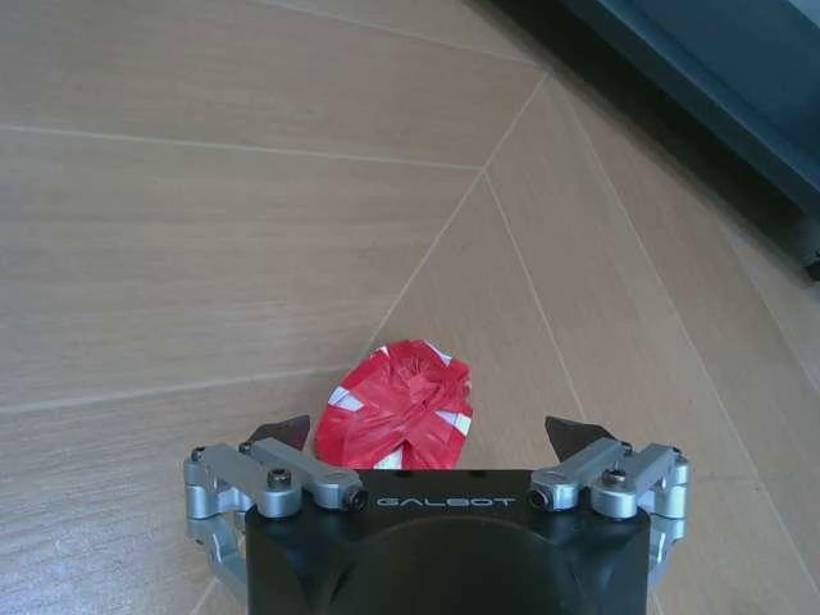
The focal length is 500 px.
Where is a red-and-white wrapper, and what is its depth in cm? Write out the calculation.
Pixel: (399, 408)
Edge pixels: (326, 404), (470, 404)
Span in the image = 470 - 326 = 144 px
Real span ≈ 6.7 cm
Depth = focal length · real span / span in the image = 500 · 6.7 / 144 = 23.3 cm
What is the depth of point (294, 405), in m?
0.244
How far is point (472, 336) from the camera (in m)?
0.309
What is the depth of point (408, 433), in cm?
21.8
